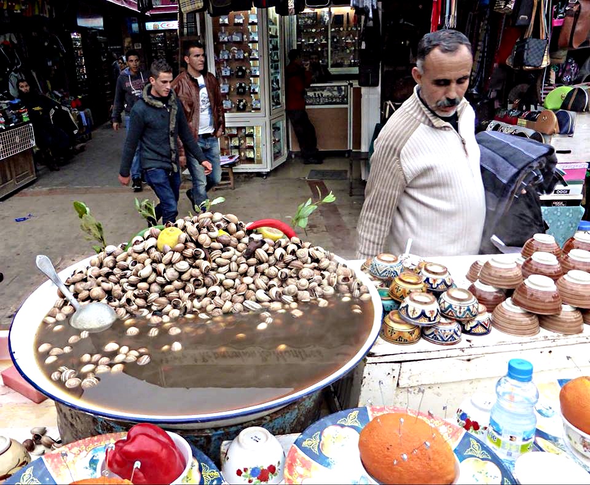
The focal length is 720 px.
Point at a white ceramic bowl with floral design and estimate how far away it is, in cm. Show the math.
Location: (254, 458)
Endpoints: (221, 468), (282, 449)
Span in pixels = √((282 − 221)² + (468 − 449)²) = 64 px
Actual span ≈ 9.7 cm
Distance from the camera = focal length × actual span ÷ span in pixels = 720 × 9.7 ÷ 64 = 109.1 cm
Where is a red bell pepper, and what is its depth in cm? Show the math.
Location: (147, 455)
Endpoints: (109, 452), (184, 460)
Span in pixels = √((184 − 109)² + (460 − 452)²) = 75 px
Actual span ≈ 10.9 cm
Distance from the camera = focal length × actual span ÷ span in pixels = 720 × 10.9 ÷ 75 = 104.6 cm
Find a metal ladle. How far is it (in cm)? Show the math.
Location: (82, 312)
Endpoints: (36, 259), (106, 329)
Span in pixels = √((106 − 36)² + (329 − 259)²) = 99 px
Actual span ≈ 18.8 cm
Distance from the camera = focal length × actual span ÷ span in pixels = 720 × 18.8 ÷ 99 = 136.7 cm
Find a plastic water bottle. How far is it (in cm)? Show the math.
Location: (513, 412)
Endpoints: (507, 460), (522, 359)
Span in pixels = √((522 − 507)² + (460 − 359)²) = 102 px
Actual span ≈ 16.0 cm
Distance from the camera = focal length × actual span ÷ span in pixels = 720 × 16.0 ÷ 102 = 112.9 cm
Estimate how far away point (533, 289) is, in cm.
137.1
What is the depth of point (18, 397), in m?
1.516
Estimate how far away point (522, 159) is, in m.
1.780
